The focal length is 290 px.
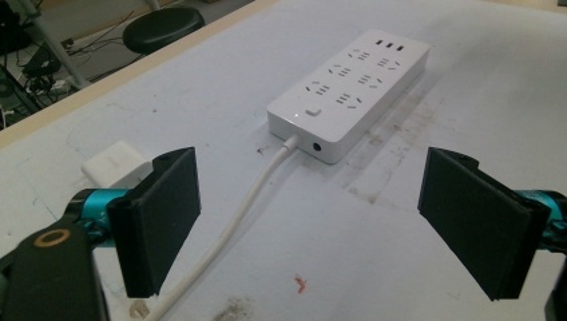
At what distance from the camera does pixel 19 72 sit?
171.3cm

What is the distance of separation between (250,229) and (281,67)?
247mm

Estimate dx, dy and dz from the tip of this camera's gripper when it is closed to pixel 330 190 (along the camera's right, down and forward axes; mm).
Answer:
(32, 19, 145)

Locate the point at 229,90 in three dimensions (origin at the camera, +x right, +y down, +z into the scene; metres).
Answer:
(-0.070, -0.091, 0.374)

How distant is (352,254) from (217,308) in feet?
0.342

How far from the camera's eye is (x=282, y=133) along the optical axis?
296 mm

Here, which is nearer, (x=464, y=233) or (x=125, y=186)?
(x=464, y=233)

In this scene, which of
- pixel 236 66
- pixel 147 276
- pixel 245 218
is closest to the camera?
pixel 147 276

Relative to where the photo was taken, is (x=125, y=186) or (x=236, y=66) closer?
(x=125, y=186)

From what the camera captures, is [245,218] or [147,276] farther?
[245,218]

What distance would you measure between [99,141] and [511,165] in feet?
1.386

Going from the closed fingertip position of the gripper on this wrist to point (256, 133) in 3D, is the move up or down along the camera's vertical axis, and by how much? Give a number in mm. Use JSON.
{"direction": "up", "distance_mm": 37}

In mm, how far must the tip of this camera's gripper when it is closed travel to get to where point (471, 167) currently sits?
54

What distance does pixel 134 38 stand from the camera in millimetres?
1064

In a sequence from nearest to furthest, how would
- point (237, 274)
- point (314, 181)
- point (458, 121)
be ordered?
point (237, 274)
point (314, 181)
point (458, 121)

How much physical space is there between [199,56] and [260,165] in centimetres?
24.7

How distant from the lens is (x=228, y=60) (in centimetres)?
42.5

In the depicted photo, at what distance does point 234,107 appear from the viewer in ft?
1.142

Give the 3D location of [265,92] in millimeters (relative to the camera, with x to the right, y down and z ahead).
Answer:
(-23, -85, 364)

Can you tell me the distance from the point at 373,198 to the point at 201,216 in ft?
0.490

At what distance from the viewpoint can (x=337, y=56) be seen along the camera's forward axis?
1.155ft

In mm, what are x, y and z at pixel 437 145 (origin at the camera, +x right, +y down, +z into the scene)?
(152, -15, 285)

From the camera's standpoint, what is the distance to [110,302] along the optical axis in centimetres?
20.6

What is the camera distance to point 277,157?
0.908 feet

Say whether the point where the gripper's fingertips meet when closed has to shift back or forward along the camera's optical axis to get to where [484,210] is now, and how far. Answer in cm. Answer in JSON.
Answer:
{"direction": "back", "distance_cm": 3.8}

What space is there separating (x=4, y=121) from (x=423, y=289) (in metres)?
1.608

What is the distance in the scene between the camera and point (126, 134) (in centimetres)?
33.1
